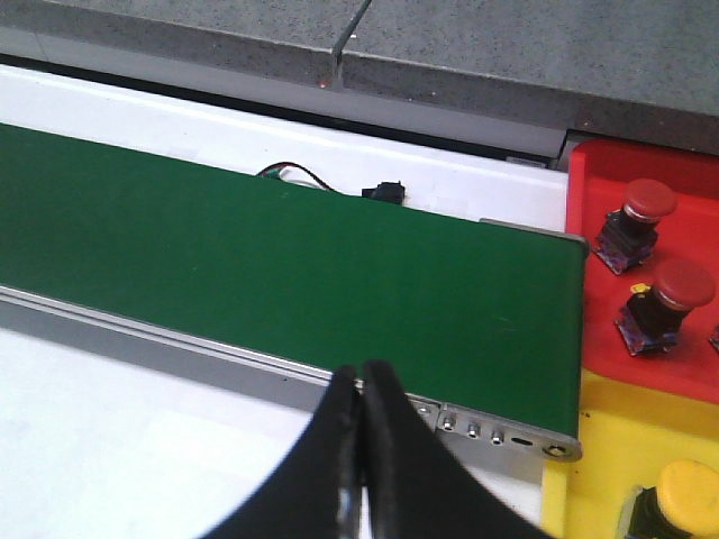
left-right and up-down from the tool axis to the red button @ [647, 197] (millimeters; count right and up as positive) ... [211, -33]
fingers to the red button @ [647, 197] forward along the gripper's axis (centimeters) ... 30.7
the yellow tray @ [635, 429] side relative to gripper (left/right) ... right
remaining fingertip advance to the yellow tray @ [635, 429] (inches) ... 8.5
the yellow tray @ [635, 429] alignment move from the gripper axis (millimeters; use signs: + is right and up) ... [185, -172]
